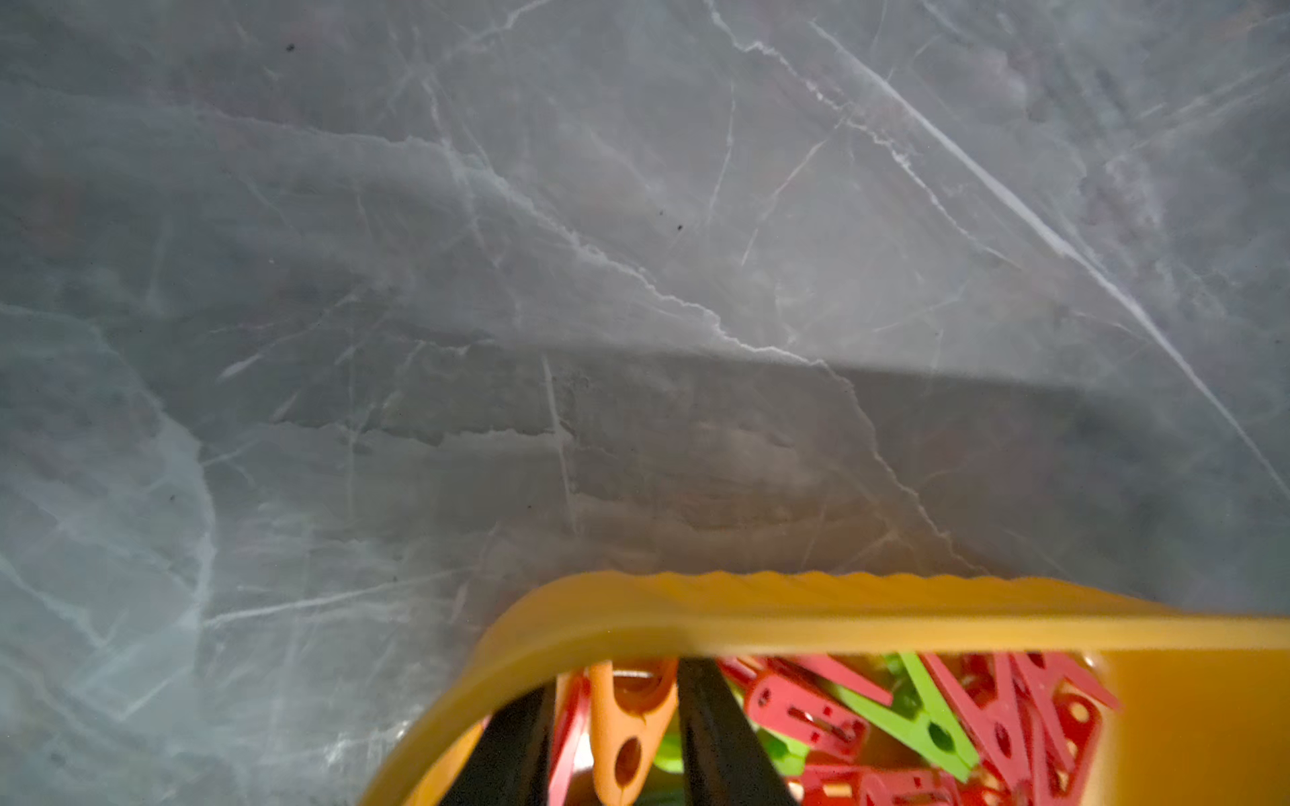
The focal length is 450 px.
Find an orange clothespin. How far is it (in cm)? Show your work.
Position in the image: (620, 712)
Endpoints: (590, 734), (664, 731)
Apparent span = √((664 - 590)² + (734 - 731)²) = 74 px
Physical span ≈ 2.0 cm
Distance = focal length · physical span / apparent span = 450 · 2.0 / 74 = 12.2 cm
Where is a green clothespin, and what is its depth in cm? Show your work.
Position in the image: (920, 720)
Endpoints: (891, 735), (931, 677)
Apparent span = √((931 - 891)² + (735 - 677)²) = 70 px
Physical span ≈ 2.0 cm
Distance = focal length · physical span / apparent span = 450 · 2.0 / 70 = 12.9 cm
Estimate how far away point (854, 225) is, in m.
0.156
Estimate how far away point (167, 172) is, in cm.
12.2
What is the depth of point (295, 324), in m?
0.126
